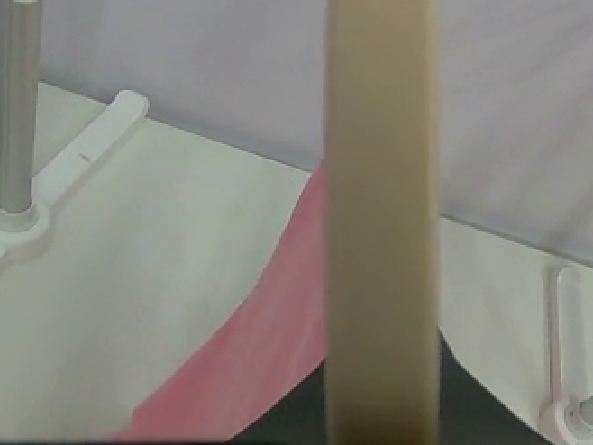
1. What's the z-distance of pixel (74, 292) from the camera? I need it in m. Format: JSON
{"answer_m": 0.606}
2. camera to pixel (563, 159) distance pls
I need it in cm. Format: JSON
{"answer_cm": 69.4}
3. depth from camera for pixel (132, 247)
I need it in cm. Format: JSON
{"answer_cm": 64.7}
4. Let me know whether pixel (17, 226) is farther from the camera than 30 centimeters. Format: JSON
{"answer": true}
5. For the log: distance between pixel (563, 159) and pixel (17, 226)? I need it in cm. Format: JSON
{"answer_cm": 50.8}
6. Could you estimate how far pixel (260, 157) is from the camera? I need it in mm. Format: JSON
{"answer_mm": 756}
